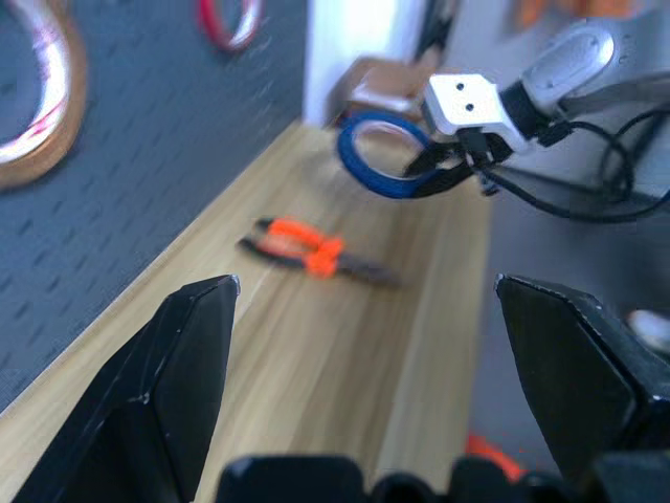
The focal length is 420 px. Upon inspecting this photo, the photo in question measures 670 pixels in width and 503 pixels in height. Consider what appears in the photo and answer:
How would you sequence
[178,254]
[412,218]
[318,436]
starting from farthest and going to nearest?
1. [412,218]
2. [178,254]
3. [318,436]

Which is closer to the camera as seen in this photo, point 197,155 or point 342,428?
point 342,428

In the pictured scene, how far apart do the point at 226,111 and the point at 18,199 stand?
8.42 inches

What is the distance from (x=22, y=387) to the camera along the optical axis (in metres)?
0.260

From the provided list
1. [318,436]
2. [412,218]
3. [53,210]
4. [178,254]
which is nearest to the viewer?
[53,210]

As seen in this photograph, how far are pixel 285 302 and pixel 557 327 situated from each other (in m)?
0.283

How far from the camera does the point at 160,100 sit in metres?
0.300

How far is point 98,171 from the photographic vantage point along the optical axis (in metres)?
0.265

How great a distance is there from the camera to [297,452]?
0.883ft

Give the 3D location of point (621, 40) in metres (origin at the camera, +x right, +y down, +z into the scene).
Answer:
(0.199, -0.149, 0.284)

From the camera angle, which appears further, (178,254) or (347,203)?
(347,203)

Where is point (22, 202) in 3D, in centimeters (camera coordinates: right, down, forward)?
(-17.0, -2.8, 22.3)

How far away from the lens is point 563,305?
7.8 centimetres

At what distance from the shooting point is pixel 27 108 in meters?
0.208

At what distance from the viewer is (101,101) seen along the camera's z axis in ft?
0.819

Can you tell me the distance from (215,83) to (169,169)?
0.089m

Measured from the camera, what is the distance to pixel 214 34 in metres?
0.325

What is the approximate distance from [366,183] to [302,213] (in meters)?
0.074

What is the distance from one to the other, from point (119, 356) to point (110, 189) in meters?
0.250

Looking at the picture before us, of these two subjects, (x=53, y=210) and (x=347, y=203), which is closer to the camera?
(x=53, y=210)

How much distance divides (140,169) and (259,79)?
0.190 meters

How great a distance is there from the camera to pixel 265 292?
1.154 feet

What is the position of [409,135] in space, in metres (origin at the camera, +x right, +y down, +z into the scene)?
(0.087, -0.138, 0.480)
